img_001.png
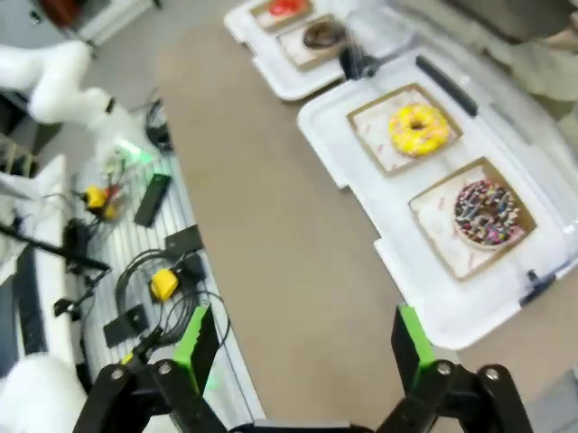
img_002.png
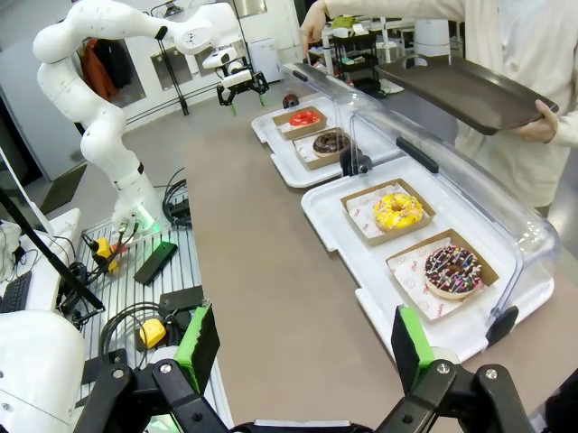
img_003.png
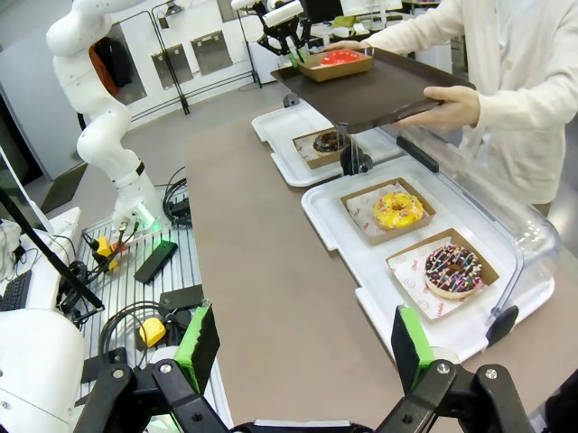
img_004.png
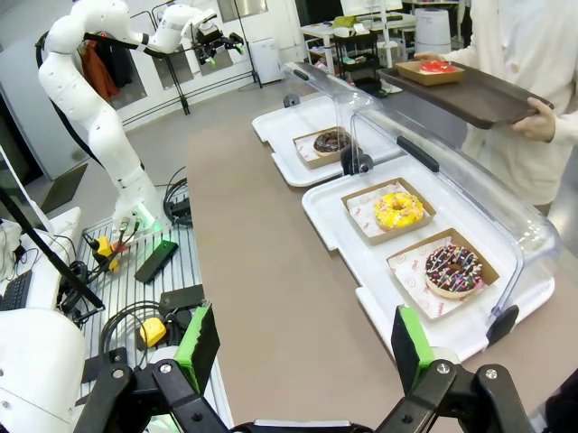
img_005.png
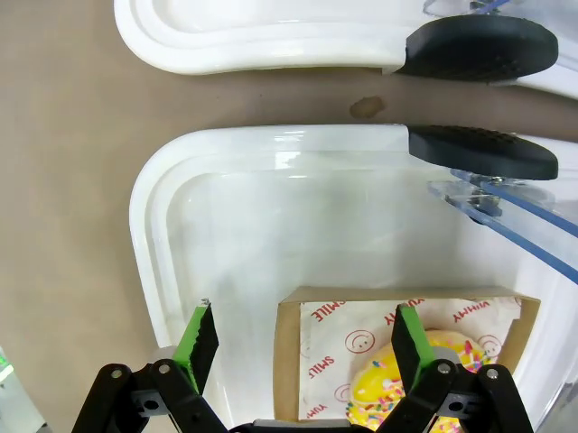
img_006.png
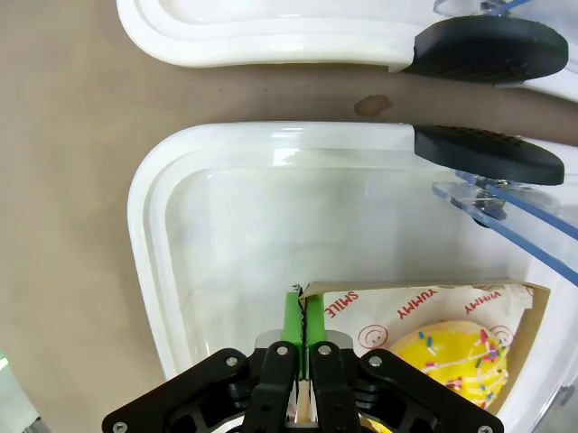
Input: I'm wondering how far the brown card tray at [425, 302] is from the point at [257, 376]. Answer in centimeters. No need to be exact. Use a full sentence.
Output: The estimated distance from the brown card tray at [425, 302] to the point at [257, 376] is 10 cm.
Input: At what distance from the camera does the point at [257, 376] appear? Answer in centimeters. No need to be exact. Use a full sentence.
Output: From the viewpoint of this photo, the point at [257, 376] is 10 cm away.
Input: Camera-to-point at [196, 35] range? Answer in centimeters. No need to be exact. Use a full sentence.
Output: The range from the camera to the point at [196, 35] is 11 cm.
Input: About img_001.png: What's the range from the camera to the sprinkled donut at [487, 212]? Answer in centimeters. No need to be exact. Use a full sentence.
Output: The z-distance from the camera to the sprinkled donut at [487, 212] is 37 cm.
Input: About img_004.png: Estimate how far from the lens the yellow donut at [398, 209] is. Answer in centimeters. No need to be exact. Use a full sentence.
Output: The distance between the lens and the yellow donut at [398, 209] is 59 cm.
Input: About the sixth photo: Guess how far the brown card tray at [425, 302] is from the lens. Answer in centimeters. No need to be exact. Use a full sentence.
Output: The camera is separated from the brown card tray at [425, 302] by 16 cm.
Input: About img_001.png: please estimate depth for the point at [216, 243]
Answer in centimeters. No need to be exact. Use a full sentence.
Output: The point at [216, 243] has a depth from the camera of 53 cm.
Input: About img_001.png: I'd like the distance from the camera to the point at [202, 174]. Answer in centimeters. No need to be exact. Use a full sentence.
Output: The point at [202, 174] sits 60 cm from the camera.
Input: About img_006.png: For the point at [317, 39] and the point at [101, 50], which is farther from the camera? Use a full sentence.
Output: Comparing the point at [317, 39] with the point at [101, 50], the object at greater depth is the point at [101, 50].
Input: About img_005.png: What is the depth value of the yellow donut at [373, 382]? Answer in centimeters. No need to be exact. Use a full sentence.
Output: From the lens, the yellow donut at [373, 382] is about 16 cm away.
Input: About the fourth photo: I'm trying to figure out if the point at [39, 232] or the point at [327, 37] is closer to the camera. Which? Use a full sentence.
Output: Of the point at [327, 37] and the point at [39, 232], the one nearer the lens is the point at [39, 232].
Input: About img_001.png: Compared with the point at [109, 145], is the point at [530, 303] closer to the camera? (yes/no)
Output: yes
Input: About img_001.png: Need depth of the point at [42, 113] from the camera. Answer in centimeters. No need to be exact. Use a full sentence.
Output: As far as I can tell, the point at [42, 113] is 58 cm from the camera.
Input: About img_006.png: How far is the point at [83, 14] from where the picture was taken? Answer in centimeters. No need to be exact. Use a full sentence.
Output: The point at [83, 14] has a depth from the camera of 13 cm.
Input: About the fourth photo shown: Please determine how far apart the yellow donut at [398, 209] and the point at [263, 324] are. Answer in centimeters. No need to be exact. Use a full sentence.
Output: The estimated distance from the point at [263, 324] to the yellow donut at [398, 209] is 32 cm.
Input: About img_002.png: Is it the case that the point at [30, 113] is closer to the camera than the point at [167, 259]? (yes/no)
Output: no
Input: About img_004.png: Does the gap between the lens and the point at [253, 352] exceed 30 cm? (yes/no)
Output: yes
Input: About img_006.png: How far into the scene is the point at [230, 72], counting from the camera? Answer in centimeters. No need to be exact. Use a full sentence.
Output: The z-distance from the camera to the point at [230, 72] is 14 cm.
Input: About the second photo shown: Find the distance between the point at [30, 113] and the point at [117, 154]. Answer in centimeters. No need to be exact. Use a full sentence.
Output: The segment joining the point at [30, 113] and the point at [117, 154] has a length of 377 cm.
